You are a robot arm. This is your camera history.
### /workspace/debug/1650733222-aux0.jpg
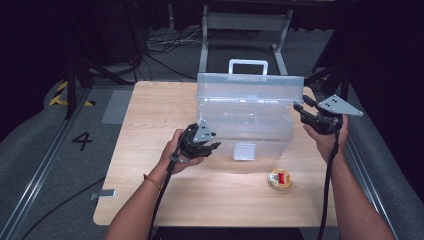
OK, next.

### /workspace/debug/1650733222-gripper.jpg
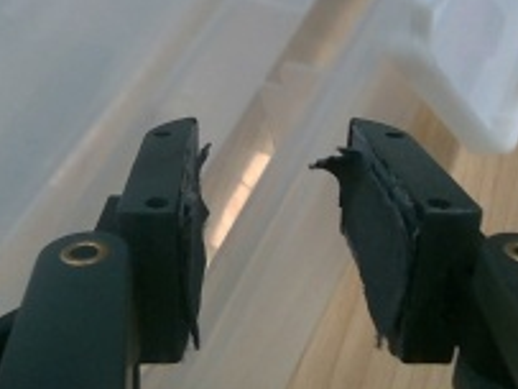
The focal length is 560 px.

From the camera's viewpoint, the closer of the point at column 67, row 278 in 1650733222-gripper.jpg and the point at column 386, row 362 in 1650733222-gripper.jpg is the point at column 67, row 278 in 1650733222-gripper.jpg.
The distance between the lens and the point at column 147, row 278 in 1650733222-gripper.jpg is 7.8 centimetres.
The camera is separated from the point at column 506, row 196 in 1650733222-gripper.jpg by 21.0 centimetres.
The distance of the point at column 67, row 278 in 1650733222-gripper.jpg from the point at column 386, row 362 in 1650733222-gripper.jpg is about 14.0 centimetres.
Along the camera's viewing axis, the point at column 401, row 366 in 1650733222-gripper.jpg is 18.3 centimetres out.
